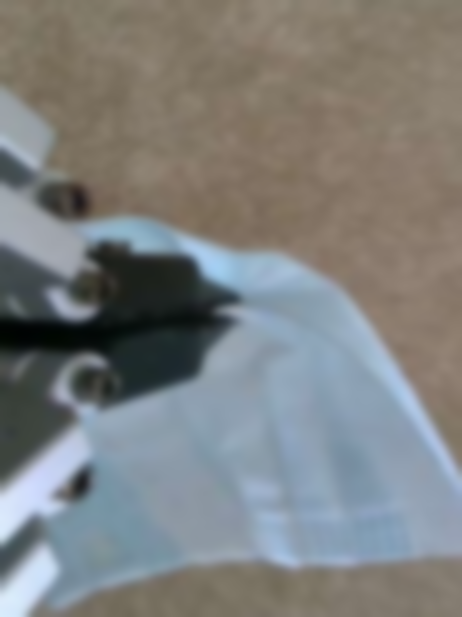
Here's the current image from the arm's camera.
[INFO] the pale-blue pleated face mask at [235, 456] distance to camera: 18.4 centimetres
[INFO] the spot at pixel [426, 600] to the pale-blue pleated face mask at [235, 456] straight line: 13.2 centimetres
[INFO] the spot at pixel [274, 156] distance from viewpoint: 21.2 centimetres
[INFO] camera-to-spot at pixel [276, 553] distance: 19.6 centimetres
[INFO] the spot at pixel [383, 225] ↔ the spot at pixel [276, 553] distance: 16.2 centimetres
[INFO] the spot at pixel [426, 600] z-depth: 24.4 centimetres
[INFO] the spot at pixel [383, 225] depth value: 23.9 centimetres
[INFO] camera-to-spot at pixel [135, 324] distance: 10.9 centimetres
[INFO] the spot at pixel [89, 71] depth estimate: 17.7 centimetres
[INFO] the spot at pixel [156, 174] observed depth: 18.8 centimetres
